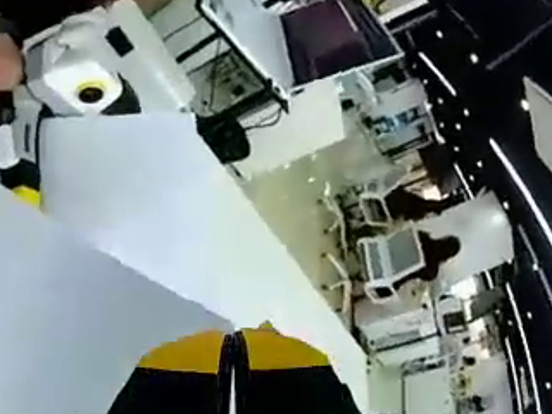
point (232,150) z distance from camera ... 1.861 meters
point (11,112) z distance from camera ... 0.218 meters
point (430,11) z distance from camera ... 0.686 meters
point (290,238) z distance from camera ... 3.001 meters
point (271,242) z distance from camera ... 0.758 meters
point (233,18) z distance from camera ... 0.603 meters
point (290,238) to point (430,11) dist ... 2.428 meters
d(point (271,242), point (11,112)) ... 0.591 meters
